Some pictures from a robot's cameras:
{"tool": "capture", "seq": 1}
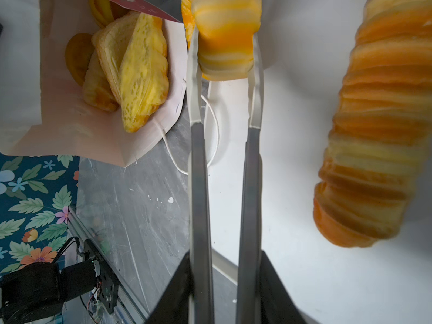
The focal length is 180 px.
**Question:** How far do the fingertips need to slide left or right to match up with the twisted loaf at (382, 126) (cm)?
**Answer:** 8.8 centimeters to the right

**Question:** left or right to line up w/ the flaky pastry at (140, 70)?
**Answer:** left

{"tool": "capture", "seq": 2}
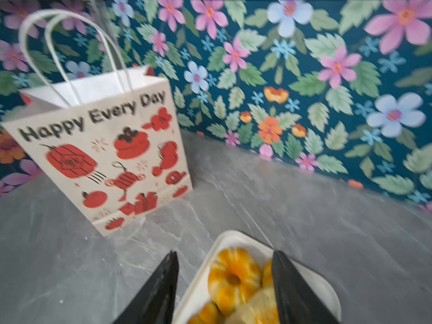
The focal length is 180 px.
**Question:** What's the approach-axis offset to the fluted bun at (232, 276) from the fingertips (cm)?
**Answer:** approx. 12.1 centimeters

